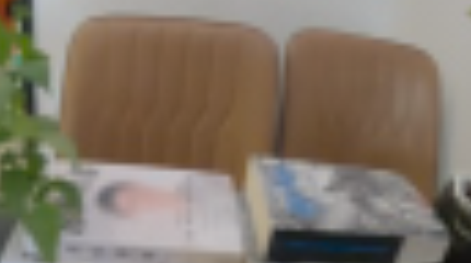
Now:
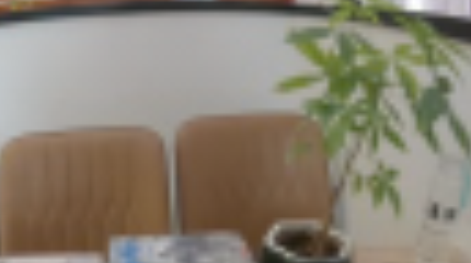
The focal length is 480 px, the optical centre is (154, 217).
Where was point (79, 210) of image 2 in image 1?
[163, 115]
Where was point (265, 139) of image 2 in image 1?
[382, 68]
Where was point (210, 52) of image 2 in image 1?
out of view
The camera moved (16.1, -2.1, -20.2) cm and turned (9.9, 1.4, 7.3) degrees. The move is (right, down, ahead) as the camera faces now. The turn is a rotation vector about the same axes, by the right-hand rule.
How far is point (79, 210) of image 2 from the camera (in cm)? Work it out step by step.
Match in image 1: (163, 115)
Lens distortion: small
Without the rotation = (163, 115) rotated by (-9.9, -1.4, -7.3) degrees = (144, 200)
Shift in x = 144 − 79 = 65 px
Pixels from centre = 144 − 154 = -10 px
Depth = (focal length × move right − pixels from centre × move ahead) / shift = (480 × 16.1 − (-10) × (-20.2)) / 65 = (7728 − 202) / 65 = 7526 / 65 = 115.8 cm
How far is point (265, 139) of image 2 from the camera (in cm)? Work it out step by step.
Match in image 1: (382, 68)
Lens distortion: too large to triangulate
Depth by eye ≈ 121.4 cm
